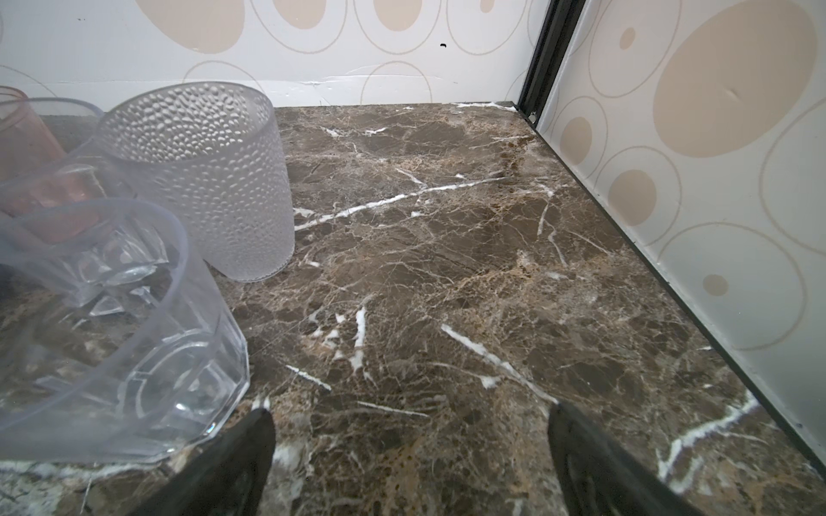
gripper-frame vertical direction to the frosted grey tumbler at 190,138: up
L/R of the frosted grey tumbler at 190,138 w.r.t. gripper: left
